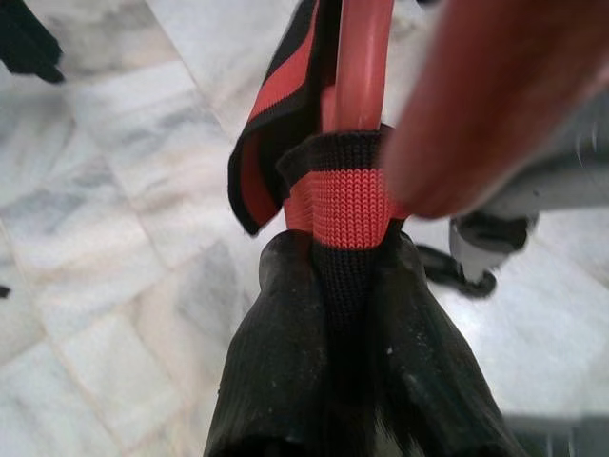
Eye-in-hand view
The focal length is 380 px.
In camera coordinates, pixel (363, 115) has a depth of 0.072 m.
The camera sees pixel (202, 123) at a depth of 0.934 m.
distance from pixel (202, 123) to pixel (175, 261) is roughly 0.349 m
